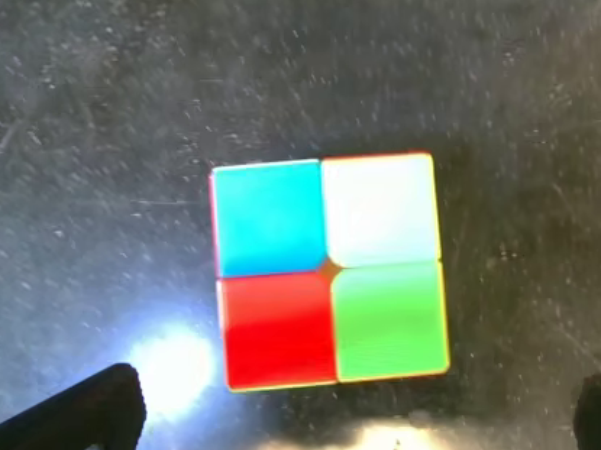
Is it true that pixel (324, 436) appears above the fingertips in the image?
Nope.
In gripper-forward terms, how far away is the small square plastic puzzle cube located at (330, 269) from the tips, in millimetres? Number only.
16
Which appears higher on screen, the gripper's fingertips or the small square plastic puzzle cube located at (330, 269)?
The small square plastic puzzle cube located at (330, 269).
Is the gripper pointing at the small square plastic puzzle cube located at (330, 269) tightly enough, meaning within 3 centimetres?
Yep.
